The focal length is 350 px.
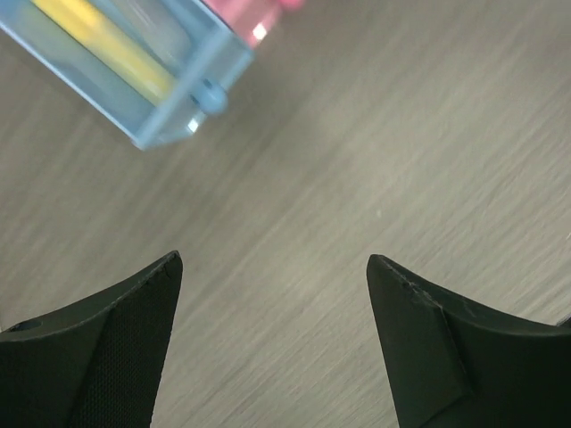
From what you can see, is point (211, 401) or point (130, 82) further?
point (211, 401)

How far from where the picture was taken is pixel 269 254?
272 millimetres

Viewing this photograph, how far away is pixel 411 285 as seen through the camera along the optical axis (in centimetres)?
10.5

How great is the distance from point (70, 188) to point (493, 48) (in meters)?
0.315

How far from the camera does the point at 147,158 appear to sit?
0.255 m

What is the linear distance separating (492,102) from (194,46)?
0.671 feet

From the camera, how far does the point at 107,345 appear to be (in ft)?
0.277

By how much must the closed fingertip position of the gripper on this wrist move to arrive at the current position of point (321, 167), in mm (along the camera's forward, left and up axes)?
(104, -29, 53)

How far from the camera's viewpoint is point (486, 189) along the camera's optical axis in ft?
0.833

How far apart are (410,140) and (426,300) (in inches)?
7.01

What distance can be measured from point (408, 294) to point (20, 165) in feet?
0.945

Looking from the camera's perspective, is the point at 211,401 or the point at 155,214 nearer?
the point at 155,214

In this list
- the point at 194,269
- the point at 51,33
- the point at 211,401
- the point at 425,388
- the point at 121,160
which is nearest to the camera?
the point at 425,388

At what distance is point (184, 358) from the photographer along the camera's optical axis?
0.300 metres

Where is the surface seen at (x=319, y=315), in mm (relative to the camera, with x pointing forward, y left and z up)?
(285, -27, -81)

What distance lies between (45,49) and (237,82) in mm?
110

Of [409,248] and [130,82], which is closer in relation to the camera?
[130,82]

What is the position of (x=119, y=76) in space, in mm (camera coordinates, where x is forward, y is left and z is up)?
(225, 108, 91)

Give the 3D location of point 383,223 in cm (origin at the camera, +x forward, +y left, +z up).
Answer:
(26.3, -7.3, -0.6)

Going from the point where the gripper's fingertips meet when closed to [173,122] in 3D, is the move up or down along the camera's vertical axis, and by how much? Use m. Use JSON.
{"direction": "up", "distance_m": 0.070}

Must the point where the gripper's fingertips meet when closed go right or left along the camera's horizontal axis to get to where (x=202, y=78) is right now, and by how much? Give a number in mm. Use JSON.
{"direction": "left", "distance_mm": 40}

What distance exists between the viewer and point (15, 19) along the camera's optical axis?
7.34 inches

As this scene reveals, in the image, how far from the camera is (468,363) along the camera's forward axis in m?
0.073

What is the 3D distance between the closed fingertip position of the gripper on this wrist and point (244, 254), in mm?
128

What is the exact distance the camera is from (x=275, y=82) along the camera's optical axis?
0.238 metres

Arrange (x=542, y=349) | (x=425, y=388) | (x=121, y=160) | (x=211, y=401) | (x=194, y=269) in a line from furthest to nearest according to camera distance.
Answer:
1. (x=211, y=401)
2. (x=194, y=269)
3. (x=121, y=160)
4. (x=425, y=388)
5. (x=542, y=349)

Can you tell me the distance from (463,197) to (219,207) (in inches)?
7.10
